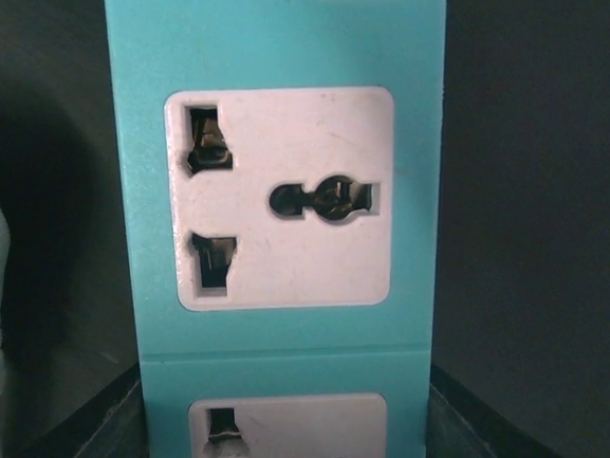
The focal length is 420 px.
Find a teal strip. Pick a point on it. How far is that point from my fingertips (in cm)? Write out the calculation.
Where the fingertips would meet: at (285, 372), depth: about 9.6 cm
Teal strip: at (278, 38), depth: about 6.2 cm
Forward = object depth - fingertip depth = 6.2 - 9.6 = -3.4 cm
Right of the fingertips: about -0.2 cm
Down from the fingertips: about -6.2 cm
Straight-line distance = sqrt(forward^2 + right^2 + down^2) = sqrt((-3.4)^2 + (-0.2)^2 + (-6.2)^2) = 7.1 cm
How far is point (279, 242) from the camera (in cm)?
6.7
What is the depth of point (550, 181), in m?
0.121
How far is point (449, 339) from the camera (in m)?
0.122
